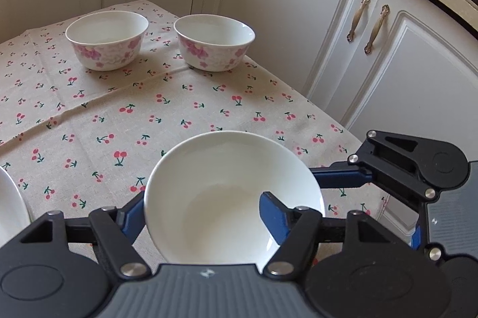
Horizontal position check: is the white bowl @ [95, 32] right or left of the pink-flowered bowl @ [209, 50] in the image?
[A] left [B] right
[A]
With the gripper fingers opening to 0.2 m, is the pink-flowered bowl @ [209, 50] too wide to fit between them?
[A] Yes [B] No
[B]
